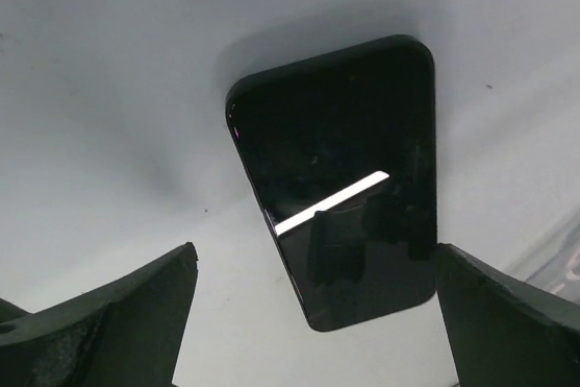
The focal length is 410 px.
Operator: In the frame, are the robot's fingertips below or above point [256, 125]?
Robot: below
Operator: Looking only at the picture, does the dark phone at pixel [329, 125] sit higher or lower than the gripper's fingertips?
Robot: higher
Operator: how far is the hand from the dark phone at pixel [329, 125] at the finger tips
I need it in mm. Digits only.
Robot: 47
